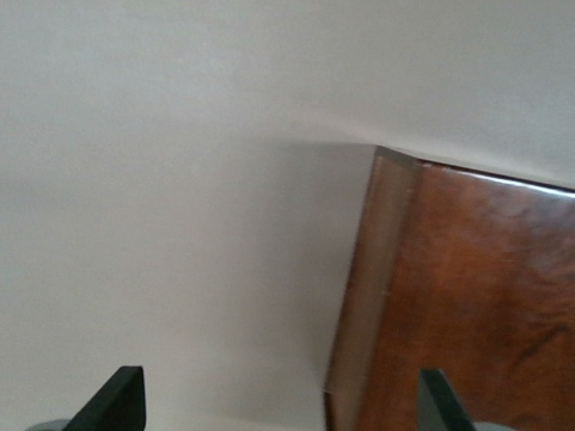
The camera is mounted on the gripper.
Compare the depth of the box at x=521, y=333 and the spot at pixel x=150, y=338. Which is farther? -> the spot at pixel x=150, y=338
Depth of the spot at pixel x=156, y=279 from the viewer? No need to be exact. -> roughly 0.62 m
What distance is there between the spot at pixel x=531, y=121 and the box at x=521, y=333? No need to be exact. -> roughly 0.29 m
